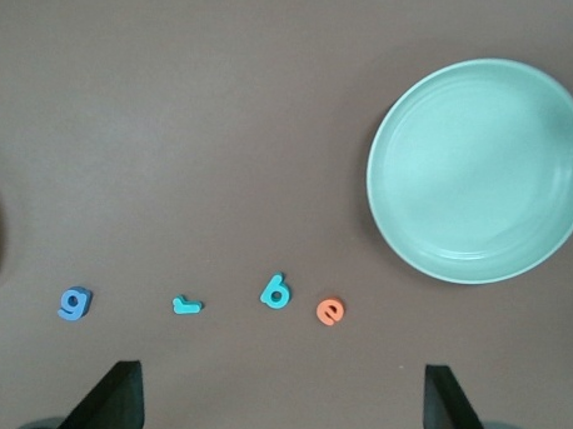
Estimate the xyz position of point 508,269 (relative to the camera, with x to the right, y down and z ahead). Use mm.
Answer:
(205, 51, 434)

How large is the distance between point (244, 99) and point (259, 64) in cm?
3.4

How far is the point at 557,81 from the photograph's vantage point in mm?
409

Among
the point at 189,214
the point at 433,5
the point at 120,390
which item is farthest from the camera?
the point at 189,214

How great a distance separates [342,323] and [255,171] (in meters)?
0.171

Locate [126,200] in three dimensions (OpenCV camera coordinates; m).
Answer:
(-0.149, -0.013, 0.465)

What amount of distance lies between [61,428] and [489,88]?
0.403 m

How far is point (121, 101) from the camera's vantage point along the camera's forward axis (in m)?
0.444

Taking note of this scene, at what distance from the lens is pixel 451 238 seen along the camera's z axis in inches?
17.46

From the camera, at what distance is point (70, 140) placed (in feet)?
1.496

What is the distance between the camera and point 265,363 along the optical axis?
493 mm

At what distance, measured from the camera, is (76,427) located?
11.9 centimetres

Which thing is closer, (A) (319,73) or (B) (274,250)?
(A) (319,73)

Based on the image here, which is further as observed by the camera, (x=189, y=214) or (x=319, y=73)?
(x=189, y=214)

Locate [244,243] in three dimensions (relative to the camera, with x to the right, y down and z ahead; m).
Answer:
(-0.039, 0.027, 0.466)

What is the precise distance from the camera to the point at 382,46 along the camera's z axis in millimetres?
415

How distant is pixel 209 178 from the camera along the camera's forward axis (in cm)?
45.4

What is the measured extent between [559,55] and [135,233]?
0.420 m

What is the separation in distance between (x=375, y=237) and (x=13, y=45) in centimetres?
37.0

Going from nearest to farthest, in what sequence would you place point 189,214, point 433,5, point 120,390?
point 120,390 → point 433,5 → point 189,214

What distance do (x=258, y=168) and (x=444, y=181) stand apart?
0.171 m

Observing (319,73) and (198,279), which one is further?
(198,279)

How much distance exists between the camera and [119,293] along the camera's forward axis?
1.598 ft
